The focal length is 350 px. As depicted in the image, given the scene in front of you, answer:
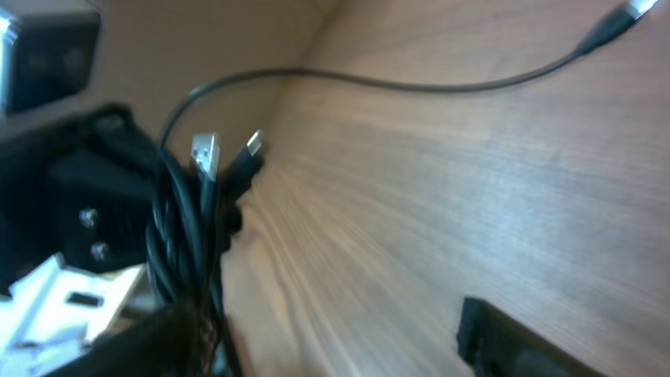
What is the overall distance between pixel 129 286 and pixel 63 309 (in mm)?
740

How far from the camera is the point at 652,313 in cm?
17.6

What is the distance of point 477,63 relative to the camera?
1.225ft

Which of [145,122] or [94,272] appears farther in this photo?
[145,122]

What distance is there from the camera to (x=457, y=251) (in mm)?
281

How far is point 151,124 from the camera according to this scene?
0.777 metres

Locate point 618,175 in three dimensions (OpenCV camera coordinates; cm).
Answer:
(17.9, -0.8, 21.7)

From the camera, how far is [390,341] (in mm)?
288

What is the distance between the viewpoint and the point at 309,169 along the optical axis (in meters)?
0.563

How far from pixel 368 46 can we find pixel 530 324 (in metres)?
0.538

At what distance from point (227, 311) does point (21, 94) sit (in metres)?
0.477

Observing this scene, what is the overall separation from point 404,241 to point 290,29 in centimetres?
69.3

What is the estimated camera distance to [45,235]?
14.9cm

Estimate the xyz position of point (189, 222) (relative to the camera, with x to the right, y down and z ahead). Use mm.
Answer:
(-62, 15, 147)

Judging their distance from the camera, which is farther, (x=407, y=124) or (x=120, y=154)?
(x=407, y=124)

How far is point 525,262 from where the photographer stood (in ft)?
0.773

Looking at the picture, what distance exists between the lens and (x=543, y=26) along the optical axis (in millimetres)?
325

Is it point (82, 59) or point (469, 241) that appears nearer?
point (82, 59)

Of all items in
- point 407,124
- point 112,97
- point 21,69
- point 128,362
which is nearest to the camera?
point 128,362

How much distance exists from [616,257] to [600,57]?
163 mm

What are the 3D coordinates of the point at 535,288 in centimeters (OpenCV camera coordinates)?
(12.9, 6.5, 22.2)

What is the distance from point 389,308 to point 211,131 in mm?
672

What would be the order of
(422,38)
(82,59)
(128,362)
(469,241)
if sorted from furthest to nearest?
(422,38), (469,241), (82,59), (128,362)
